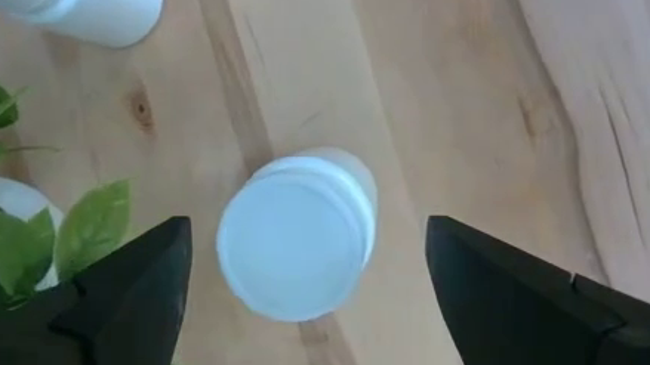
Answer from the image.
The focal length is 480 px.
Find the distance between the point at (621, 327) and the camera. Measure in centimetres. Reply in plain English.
The camera is separated from the point at (621, 327) by 6.6 centimetres.
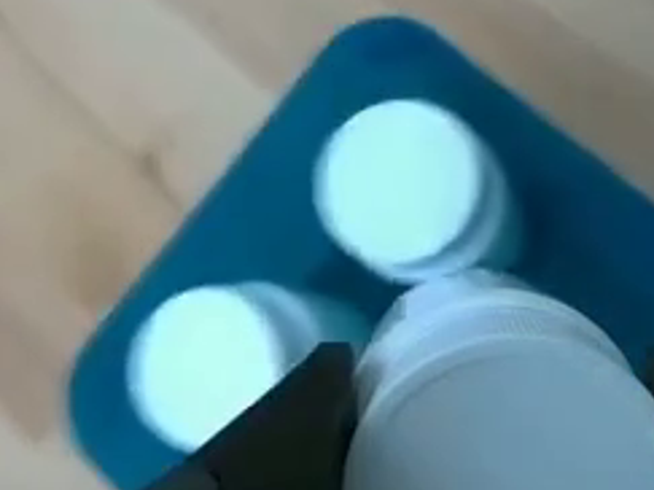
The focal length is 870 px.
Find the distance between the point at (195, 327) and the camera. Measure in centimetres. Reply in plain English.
The camera is separated from the point at (195, 327) by 19.6 centimetres.
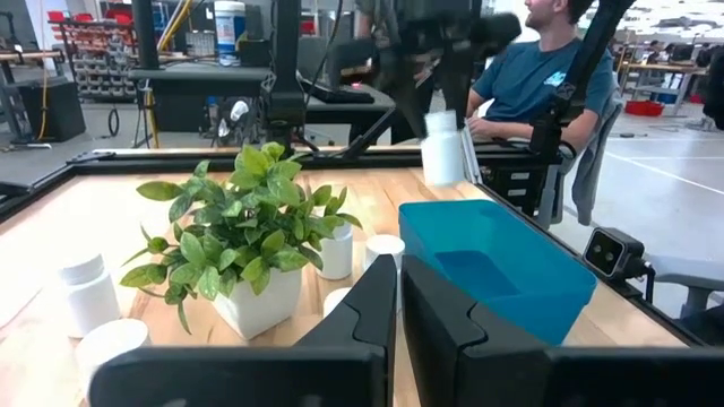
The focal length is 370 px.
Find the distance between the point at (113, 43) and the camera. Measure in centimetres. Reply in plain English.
The camera is separated from the point at (113, 43) by 370.4 centimetres.
